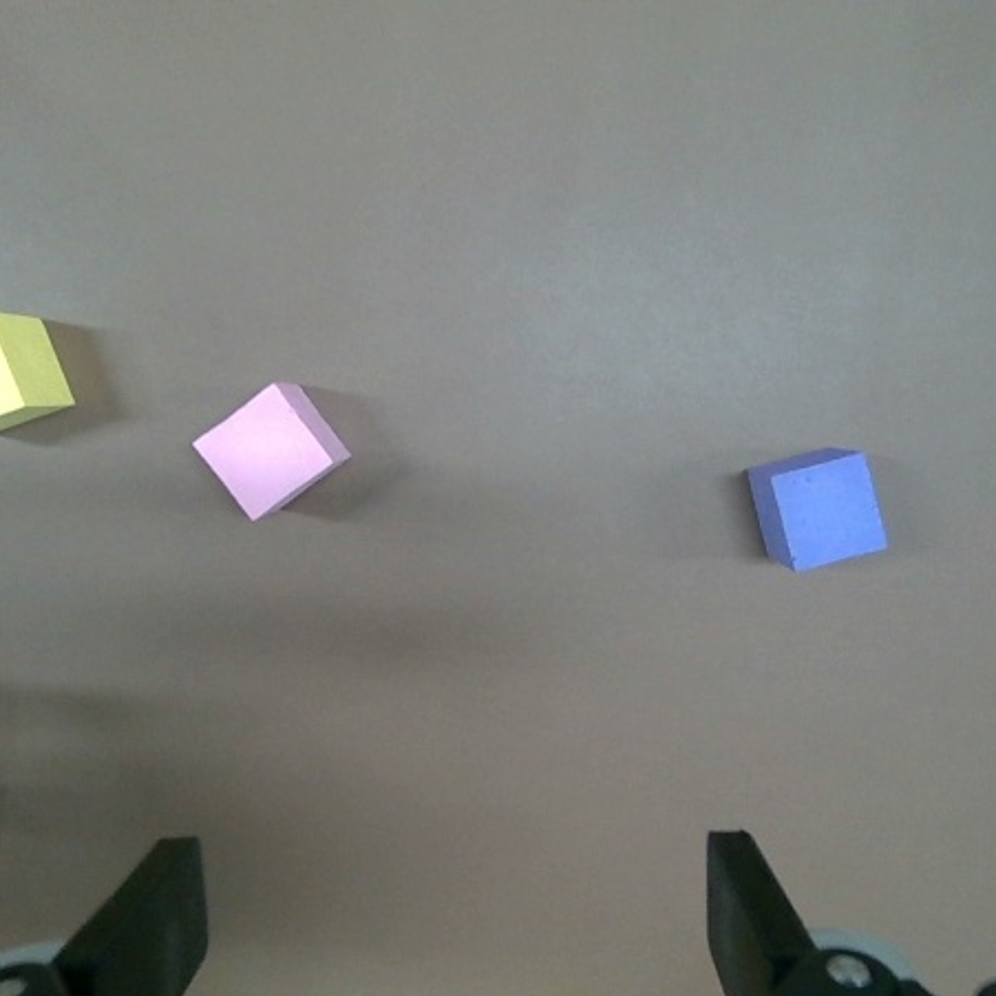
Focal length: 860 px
Operator: Pick the purple block @ 816,502 as your reference: is the pink block @ 272,447 to the left or to the right in the frame?
A: right B: left
Robot: B
Operator: Does the purple block @ 816,502 measure more than 30 mm in width?
A: Yes B: No
Robot: A
